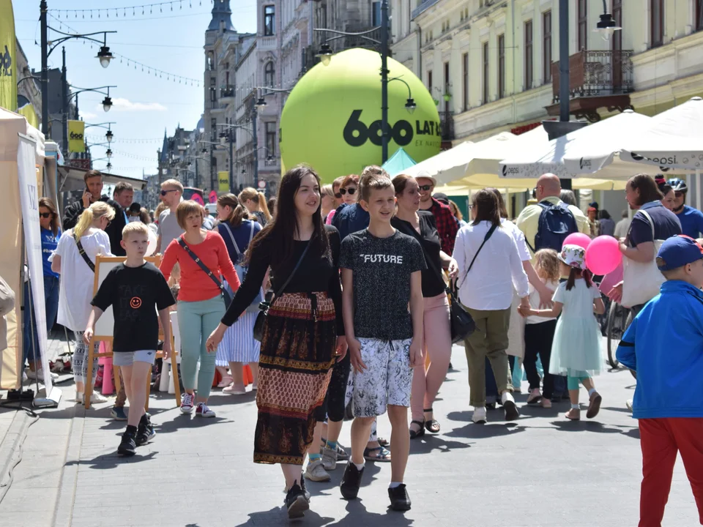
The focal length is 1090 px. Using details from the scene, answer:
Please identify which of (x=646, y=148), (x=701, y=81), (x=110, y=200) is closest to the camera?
(x=646, y=148)

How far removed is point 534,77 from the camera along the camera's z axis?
30798 mm

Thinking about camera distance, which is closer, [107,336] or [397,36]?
[107,336]

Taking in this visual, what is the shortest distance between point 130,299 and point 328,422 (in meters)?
1.84

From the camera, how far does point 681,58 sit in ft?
73.4

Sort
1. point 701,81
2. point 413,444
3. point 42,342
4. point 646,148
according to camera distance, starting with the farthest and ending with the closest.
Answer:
point 701,81, point 646,148, point 42,342, point 413,444

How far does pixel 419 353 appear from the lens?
6.08 meters

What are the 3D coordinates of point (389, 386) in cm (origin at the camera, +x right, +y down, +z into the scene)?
(21, 68, 602)

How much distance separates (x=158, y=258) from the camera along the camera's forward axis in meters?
10.2

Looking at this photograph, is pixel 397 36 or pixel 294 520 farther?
pixel 397 36

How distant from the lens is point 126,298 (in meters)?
7.88

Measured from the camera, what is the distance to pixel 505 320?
28.4ft

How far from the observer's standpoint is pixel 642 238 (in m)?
8.44

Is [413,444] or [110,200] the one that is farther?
[110,200]

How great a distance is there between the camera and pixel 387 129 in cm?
2577

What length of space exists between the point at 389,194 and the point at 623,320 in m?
5.97

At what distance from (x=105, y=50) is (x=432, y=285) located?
22.6m

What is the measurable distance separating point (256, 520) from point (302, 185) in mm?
1803

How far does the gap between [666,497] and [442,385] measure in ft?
19.9

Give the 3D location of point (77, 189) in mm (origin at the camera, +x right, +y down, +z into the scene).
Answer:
(-7091, -1922, 28156)

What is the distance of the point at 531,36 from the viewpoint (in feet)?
102

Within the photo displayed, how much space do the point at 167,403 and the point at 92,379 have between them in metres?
0.80

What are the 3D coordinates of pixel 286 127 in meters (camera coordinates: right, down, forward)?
(-1.66, -3.49, 28.02)
